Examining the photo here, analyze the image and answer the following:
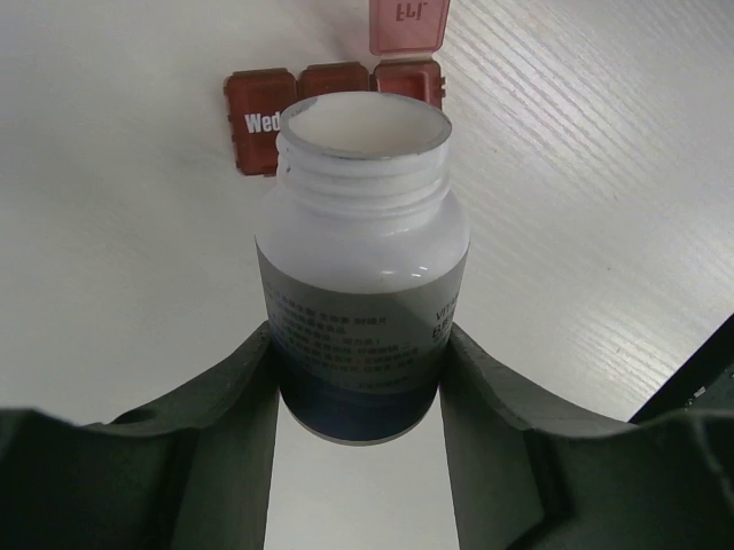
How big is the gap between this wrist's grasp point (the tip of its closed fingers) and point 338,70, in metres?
0.10

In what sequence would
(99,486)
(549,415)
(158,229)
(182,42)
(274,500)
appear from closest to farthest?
(99,486) → (549,415) → (182,42) → (158,229) → (274,500)

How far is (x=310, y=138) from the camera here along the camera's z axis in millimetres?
101

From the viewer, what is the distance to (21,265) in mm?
210

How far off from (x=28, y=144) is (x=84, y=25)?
0.187ft

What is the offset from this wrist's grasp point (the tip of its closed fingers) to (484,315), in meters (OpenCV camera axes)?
(0.061, 0.002, 0.085)

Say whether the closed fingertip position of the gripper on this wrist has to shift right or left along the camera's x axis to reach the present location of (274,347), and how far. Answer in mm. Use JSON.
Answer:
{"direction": "left", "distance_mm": 25}

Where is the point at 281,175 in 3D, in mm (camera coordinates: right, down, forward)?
(-18, -21, 93)

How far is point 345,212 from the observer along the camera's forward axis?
0.09 metres

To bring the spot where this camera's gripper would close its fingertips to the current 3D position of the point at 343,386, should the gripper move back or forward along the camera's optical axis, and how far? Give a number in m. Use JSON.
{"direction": "back", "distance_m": 0.039}

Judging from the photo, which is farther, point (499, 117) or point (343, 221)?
point (499, 117)

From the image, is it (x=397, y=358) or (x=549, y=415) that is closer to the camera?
(x=549, y=415)

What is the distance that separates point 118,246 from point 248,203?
2.59 inches

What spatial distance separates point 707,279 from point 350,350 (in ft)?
0.75

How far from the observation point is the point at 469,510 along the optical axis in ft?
0.34

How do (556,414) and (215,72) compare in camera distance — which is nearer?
(556,414)

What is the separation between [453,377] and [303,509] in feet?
0.64

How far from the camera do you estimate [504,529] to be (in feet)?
0.26

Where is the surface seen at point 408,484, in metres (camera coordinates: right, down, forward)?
(0.023, 0.123, 0.267)

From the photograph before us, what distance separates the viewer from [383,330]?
0.10 meters

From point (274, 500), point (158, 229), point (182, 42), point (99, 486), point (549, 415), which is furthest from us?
point (274, 500)

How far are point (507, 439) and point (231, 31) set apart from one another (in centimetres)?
18.9

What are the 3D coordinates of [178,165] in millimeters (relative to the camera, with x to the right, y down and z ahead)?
(-87, -51, 201)

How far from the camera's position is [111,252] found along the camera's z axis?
0.21m

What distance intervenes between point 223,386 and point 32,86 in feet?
0.59

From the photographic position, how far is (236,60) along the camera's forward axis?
0.19 meters

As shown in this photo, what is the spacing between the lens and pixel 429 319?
0.336ft
